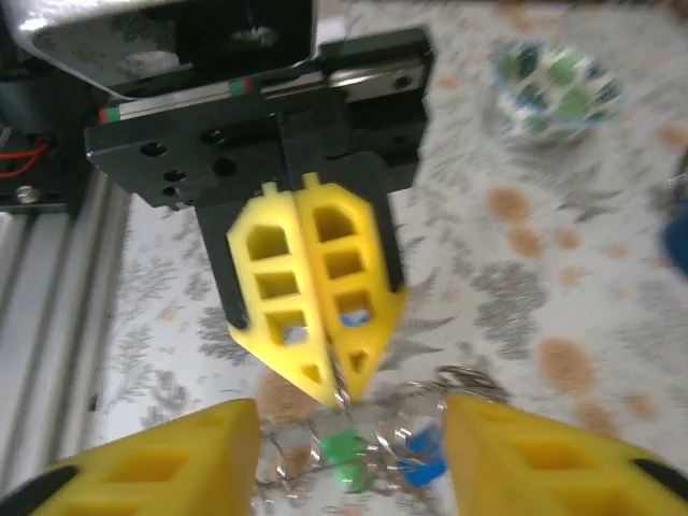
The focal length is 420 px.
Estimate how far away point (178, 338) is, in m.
0.281
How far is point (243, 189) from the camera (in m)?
0.116
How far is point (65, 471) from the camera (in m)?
0.063
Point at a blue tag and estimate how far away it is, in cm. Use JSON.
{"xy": [428, 443], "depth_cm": 25.0}
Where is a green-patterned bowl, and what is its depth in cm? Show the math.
Location: (557, 91)
Opposite edges: (498, 94), (621, 88)
Span in the image = sqrt((621 - 498)^2 + (94 - 88)^2) = 123 px
Physical span ≈ 12.1 cm
Depth = focal length * physical span / span in the image = 420 * 12.1 / 123 = 41.3 cm
